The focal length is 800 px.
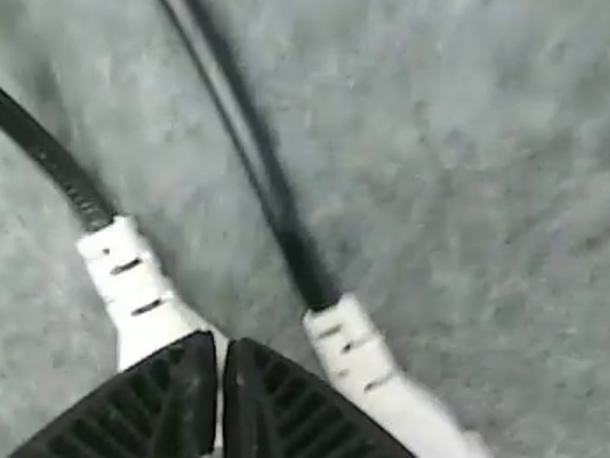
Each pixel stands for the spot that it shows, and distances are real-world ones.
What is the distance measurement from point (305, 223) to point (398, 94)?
2.6 cm

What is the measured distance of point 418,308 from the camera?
140 millimetres

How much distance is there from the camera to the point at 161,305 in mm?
134

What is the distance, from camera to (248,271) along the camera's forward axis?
13.5 centimetres

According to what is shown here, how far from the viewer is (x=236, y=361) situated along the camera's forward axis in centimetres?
12.6

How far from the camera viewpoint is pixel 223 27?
124 millimetres

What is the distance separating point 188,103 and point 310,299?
3.8cm

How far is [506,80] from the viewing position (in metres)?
0.13

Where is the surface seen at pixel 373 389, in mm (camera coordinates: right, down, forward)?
(11, 27, 135)

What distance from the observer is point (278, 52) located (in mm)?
126

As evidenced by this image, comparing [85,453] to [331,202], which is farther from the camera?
[331,202]

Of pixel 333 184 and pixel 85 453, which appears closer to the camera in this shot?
pixel 85 453

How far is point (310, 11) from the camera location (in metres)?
0.12

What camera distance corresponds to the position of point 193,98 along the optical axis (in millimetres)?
126

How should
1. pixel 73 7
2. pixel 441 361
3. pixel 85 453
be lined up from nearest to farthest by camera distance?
pixel 85 453 → pixel 73 7 → pixel 441 361

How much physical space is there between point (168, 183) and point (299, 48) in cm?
3.0

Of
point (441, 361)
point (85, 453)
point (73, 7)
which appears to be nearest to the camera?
point (85, 453)

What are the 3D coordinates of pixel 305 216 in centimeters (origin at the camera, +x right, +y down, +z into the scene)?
(0.0, -0.2, 13.3)

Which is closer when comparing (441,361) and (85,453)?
(85,453)

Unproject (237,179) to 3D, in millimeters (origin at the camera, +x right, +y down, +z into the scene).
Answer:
(-11, -8, 131)

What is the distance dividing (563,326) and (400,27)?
0.06m

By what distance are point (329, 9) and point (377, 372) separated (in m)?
0.06
